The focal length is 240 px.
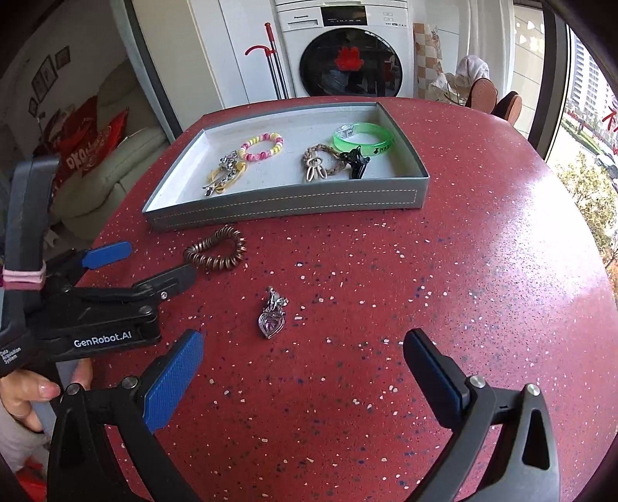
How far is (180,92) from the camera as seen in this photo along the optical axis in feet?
2.432

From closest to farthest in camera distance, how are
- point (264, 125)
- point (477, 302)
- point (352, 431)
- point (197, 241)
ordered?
1. point (352, 431)
2. point (477, 302)
3. point (197, 241)
4. point (264, 125)

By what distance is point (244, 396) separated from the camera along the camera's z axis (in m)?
0.135

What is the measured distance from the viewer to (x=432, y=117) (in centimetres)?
31.3

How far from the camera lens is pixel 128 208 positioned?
306 mm

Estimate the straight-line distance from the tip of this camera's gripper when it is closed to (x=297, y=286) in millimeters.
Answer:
51

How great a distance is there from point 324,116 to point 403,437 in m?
0.390

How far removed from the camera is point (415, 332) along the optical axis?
0.094m

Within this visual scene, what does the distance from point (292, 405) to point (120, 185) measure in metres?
1.088

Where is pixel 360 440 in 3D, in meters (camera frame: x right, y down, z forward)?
(0.034, 0.105, 0.109)

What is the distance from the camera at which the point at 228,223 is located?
0.227 m

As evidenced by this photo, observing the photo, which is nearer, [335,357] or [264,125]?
[335,357]

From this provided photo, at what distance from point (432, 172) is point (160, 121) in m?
1.226

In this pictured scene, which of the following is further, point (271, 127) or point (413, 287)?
point (271, 127)

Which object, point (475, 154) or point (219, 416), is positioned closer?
point (219, 416)

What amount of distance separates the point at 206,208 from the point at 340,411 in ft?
0.656

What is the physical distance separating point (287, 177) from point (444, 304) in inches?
7.81

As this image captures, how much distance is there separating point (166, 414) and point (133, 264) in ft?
0.735

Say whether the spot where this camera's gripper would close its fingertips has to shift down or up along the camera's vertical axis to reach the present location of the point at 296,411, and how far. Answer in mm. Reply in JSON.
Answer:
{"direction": "down", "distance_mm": 54}

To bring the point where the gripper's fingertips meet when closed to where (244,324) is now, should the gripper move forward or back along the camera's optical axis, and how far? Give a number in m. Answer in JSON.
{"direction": "forward", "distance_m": 0.036}

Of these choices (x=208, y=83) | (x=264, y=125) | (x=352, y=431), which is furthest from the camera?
(x=208, y=83)

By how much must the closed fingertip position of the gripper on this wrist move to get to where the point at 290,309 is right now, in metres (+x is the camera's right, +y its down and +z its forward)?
(-0.010, -0.004, 0.037)

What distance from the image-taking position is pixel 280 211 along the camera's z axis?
21.1 cm

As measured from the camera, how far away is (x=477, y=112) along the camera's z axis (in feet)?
1.069

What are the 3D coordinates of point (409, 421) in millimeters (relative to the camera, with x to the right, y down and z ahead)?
(64, 95, 110)

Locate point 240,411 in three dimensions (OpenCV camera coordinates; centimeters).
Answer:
(-4.0, 9.6, 12.9)

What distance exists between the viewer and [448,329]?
0.448 ft
